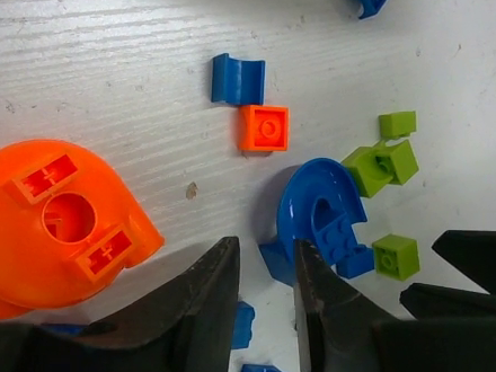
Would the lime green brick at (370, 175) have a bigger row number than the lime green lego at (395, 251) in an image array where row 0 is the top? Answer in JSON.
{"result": "no"}

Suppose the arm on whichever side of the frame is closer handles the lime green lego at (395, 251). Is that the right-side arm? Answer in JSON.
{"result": "yes"}

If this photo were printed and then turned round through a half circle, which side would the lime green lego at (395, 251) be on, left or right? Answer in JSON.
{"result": "left"}

